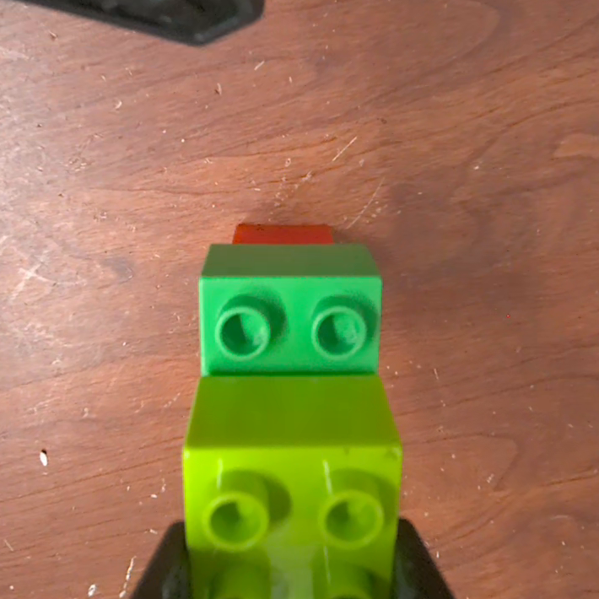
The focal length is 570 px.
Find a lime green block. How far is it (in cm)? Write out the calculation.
Pixel: (290, 458)
Opposite edges: (191, 561), (391, 561)
Apparent span = 391 - 191 = 200 px
Real span ≈ 3.1 cm
Depth = focal length · real span / apparent span = 570 · 3.1 / 200 = 8.8 cm
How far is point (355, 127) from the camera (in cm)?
18.6
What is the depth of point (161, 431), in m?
0.212
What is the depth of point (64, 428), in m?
0.210
